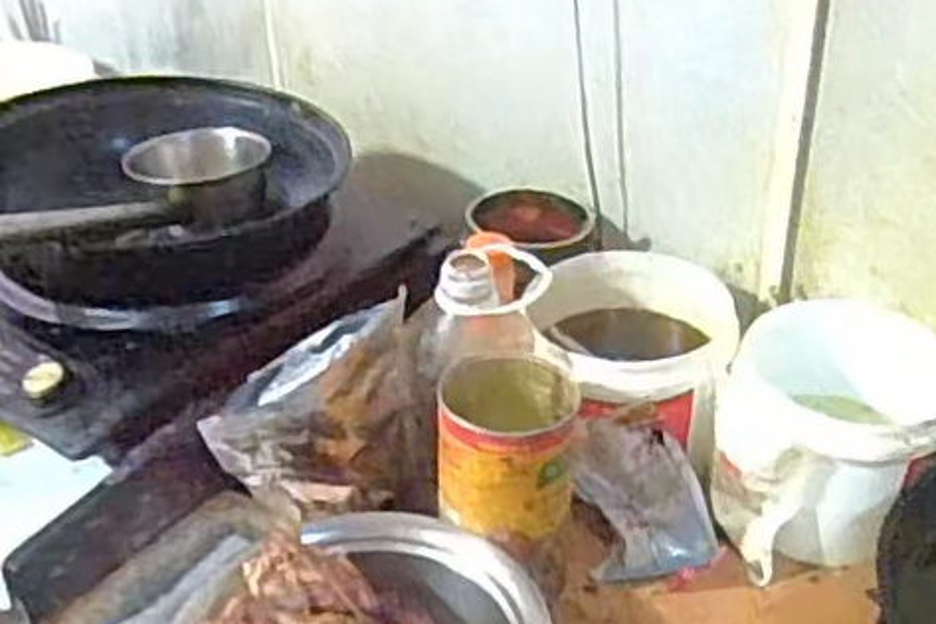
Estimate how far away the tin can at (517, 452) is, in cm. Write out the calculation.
Opposite edges: (512, 355), (513, 549)
Actual size ≈ 14.3 cm
Apparent size = sqrt((513 - 512)^2 + (549 - 355)^2) = 194 px
Focal length ≈ 1150 px
Distance = focal length * actual size / apparent size = 1150 * 14.3 / 194 = 84.8 cm
